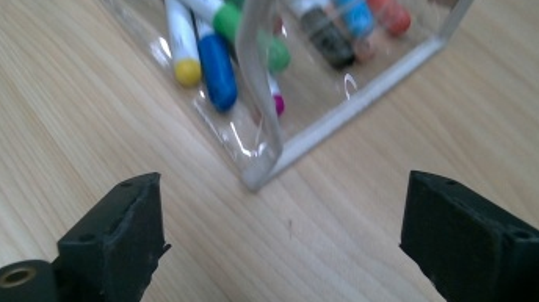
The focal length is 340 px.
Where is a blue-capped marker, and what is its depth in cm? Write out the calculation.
Pixel: (351, 7)
Opposite edges: (337, 12), (363, 0)
Apparent size = sqrt((363 - 337)**2 + (12 - 0)**2) = 29 px
Actual size ~ 1.8 cm
Distance = focal length * actual size / apparent size = 340 * 1.8 / 29 = 21.1 cm
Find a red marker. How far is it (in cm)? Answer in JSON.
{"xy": [394, 16], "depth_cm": 24.7}
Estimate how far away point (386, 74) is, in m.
0.232
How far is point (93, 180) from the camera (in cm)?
16.2
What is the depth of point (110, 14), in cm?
20.7
